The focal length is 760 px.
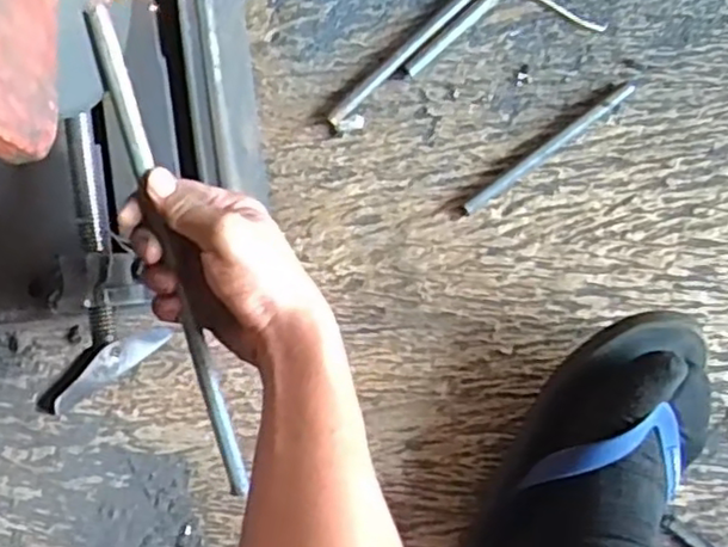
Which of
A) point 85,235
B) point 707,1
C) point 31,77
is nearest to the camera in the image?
point 31,77

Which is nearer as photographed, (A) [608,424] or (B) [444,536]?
(A) [608,424]

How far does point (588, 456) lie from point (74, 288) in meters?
0.344

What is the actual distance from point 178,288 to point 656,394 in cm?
30.8

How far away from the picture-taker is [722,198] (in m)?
0.565

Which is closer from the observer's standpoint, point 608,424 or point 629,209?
point 608,424

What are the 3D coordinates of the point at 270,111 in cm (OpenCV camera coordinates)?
(-7.2, -12.5, 58.7)

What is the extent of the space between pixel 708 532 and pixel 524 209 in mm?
274

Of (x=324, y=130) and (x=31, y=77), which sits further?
(x=324, y=130)

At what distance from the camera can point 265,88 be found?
0.587 m

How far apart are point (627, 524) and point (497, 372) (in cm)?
14.3

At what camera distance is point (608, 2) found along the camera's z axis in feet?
1.868

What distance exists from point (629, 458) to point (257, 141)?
347 millimetres

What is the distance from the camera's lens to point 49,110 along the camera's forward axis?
11.37 inches

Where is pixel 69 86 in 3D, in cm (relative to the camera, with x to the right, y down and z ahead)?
(-15.2, -9.6, 39.3)

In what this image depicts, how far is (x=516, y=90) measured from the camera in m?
0.576

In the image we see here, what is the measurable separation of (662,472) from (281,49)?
1.348 feet

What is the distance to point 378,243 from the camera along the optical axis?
0.581 m

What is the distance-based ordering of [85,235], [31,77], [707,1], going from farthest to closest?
[707,1]
[85,235]
[31,77]

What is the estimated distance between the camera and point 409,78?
57.9 centimetres

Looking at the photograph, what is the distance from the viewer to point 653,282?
1.864 feet

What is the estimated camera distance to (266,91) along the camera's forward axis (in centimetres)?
58.7

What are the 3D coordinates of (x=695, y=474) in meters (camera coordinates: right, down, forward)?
(0.245, 0.149, 0.563)
